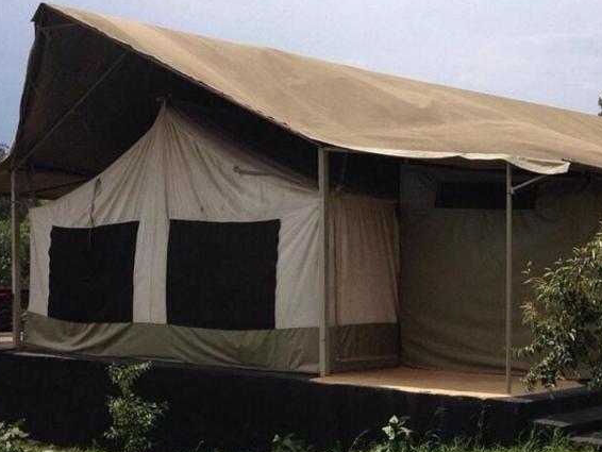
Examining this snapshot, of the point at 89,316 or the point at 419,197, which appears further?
the point at 89,316

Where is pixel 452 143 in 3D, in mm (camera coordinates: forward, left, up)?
(10055, -1441, 790)

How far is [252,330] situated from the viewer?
34.1 feet

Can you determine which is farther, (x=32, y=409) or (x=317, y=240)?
(x=32, y=409)

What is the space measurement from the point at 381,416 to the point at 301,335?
1.52 metres

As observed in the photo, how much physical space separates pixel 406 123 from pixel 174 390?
3.62 metres

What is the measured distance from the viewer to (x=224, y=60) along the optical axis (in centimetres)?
1104

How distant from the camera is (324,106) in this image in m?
10.8

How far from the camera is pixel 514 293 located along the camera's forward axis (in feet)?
31.4

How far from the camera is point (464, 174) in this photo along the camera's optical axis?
1018 centimetres

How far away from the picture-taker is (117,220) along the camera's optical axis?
12174 mm

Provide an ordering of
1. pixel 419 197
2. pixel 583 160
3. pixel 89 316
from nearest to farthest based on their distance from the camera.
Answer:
pixel 583 160 < pixel 419 197 < pixel 89 316

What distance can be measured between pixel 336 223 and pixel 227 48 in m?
2.58

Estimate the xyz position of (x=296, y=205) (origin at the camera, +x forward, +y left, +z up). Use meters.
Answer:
(10.15, 0.04, 0.19)

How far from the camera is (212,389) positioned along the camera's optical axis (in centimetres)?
1035

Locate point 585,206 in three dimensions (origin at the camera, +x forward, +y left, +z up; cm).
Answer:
(963, -263, 19)

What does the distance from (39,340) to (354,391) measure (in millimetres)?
5607

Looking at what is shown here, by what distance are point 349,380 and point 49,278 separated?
5.16 meters

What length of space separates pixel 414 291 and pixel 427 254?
400 mm

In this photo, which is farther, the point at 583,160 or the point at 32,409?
the point at 32,409

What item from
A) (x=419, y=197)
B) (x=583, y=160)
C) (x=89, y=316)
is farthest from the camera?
(x=89, y=316)

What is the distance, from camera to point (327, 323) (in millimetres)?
9712

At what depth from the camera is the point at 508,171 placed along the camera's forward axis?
8.15m
